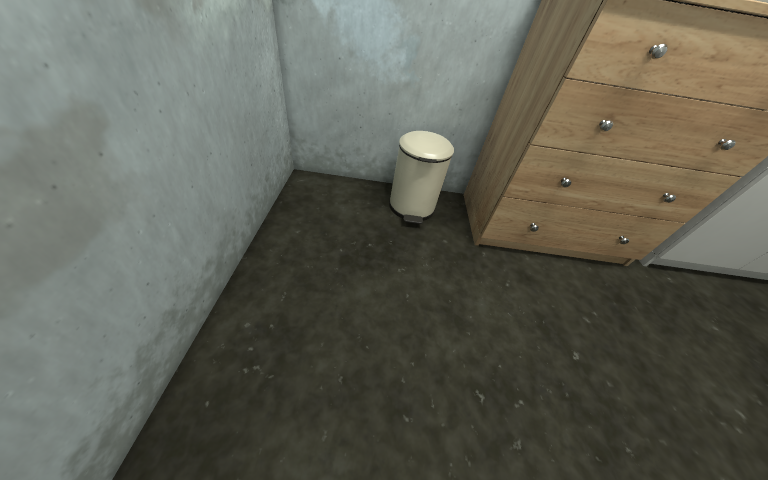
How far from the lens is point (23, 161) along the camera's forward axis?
40.1cm

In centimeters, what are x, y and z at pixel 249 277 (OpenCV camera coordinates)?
(-51.9, 14.5, 105.3)

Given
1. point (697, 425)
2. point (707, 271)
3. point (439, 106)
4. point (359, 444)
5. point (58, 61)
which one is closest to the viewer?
point (58, 61)

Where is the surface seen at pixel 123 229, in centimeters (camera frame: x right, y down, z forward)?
(-54.8, -2.2, 57.4)

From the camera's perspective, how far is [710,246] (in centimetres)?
122.6

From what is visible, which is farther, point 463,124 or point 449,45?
point 463,124

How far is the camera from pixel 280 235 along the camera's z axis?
1224 millimetres

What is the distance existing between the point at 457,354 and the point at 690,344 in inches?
38.27

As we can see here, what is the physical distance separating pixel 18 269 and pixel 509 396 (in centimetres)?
114.4

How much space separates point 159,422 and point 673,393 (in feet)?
5.233

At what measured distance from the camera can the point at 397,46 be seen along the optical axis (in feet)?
3.750

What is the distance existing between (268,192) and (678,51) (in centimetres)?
147.3

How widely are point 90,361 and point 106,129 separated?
454 millimetres

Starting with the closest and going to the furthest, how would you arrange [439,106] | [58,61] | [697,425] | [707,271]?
[58,61], [697,425], [439,106], [707,271]

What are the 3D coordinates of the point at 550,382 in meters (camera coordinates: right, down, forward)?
(0.555, 0.475, 0.911)

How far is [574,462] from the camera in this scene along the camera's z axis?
763mm

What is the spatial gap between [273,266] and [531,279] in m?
1.114

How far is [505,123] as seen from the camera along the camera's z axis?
3.835 feet

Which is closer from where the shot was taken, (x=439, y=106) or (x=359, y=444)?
(x=359, y=444)

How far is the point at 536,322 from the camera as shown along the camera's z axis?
42.02 inches

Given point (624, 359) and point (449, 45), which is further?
point (449, 45)

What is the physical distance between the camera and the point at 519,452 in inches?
30.09

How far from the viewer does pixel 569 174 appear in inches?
39.77
